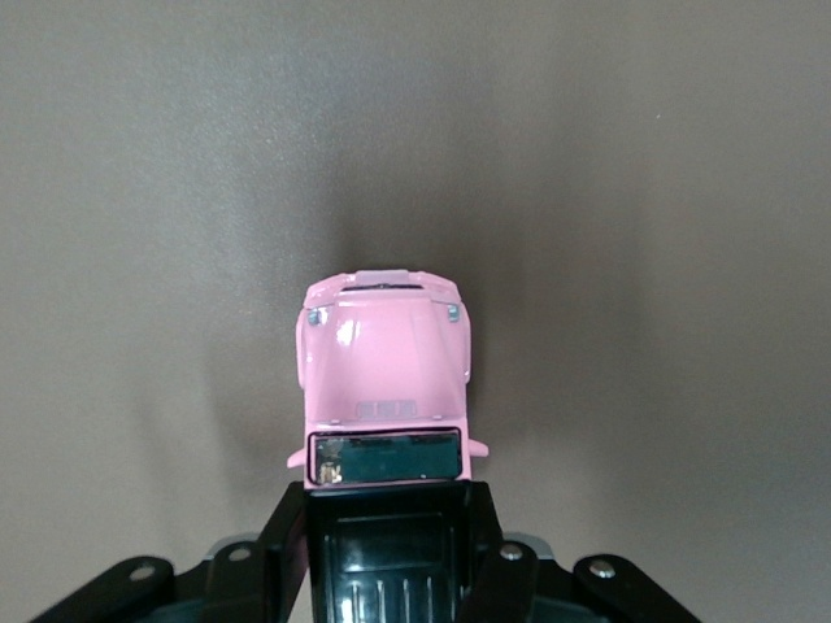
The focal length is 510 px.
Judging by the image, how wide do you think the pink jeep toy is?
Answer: 4.6 cm
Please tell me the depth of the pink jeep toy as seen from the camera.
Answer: 13.1 cm
